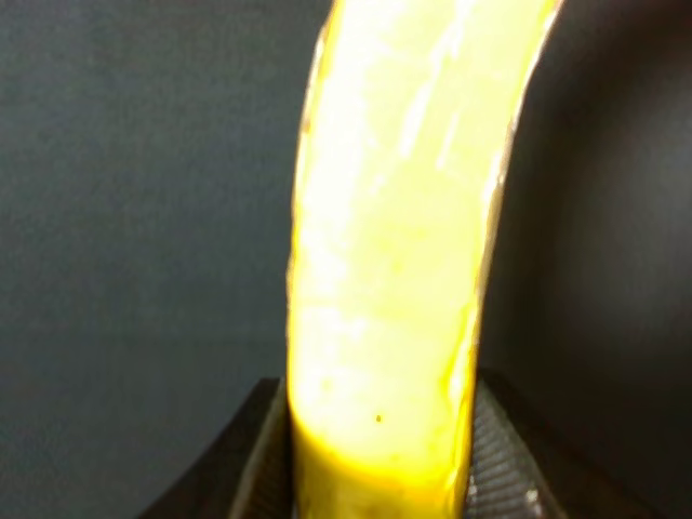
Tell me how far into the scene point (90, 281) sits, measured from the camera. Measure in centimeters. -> 26.5 centimeters.
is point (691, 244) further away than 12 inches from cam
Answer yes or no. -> No.
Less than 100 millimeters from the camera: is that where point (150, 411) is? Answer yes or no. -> No.
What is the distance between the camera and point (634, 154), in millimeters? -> 239 millimeters.
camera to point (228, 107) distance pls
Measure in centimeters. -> 25.1 centimeters.
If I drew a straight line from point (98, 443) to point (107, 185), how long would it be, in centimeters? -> 10.6 centimeters.
